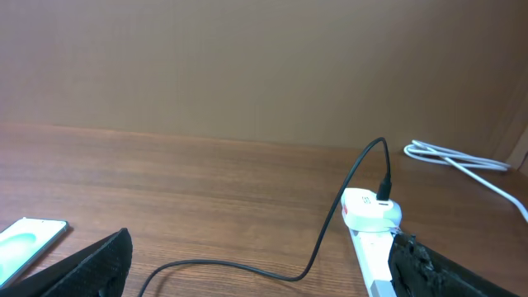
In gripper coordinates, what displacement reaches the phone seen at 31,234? left by 284 mm, down by 162 mm and forward by 179 mm
